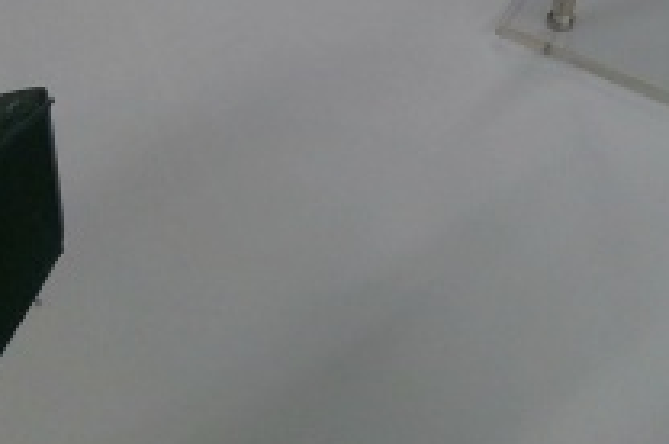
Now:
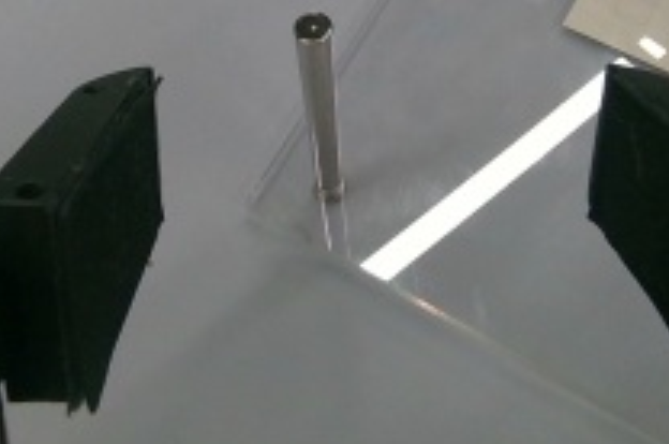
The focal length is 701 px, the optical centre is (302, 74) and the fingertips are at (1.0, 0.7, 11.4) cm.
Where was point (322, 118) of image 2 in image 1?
out of view
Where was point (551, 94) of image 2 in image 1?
out of view
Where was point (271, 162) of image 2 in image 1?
[510, 4]
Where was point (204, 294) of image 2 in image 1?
[464, 85]
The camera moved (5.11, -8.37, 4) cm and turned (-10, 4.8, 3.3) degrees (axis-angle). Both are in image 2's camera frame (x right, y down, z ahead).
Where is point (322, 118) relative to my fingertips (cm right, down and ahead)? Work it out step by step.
In image 1: out of view, so can't triangulate
Depth by eye ≈ 13.4 cm
Right of the camera = (x - centre x) · depth / focal length = (322 - 302) · 13.4 / 701 = 0.4 cm
Down from the camera = (y - centre y) · depth / focal length = (118 - 74) · 13.4 / 701 = 0.8 cm
From the fingertips = (right, down, depth) - fingertips = (0.4, 0.8, 13.4) - (1.0, 0.7, 11.4) = (-0.6, 0.1, 2.0) cm
Between the fingers? no
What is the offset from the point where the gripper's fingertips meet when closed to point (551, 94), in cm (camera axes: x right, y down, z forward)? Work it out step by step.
In image 1: out of view, so can't triangulate
Depth by eye ≈ 17.6 cm
Right of the camera = (x - centre x) · depth / focal length = (551 - 302) · 17.6 / 701 = 6.3 cm
Down from the camera = (y - centre y) · depth / focal length = (94 - 74) · 17.6 / 701 = 0.5 cm
From the fingertips = (right, down, depth) - fingertips = (6.3, 0.5, 17.6) - (1.0, 0.7, 11.4) = (5.3, -0.2, 6.2) cm
Between the fingers? no
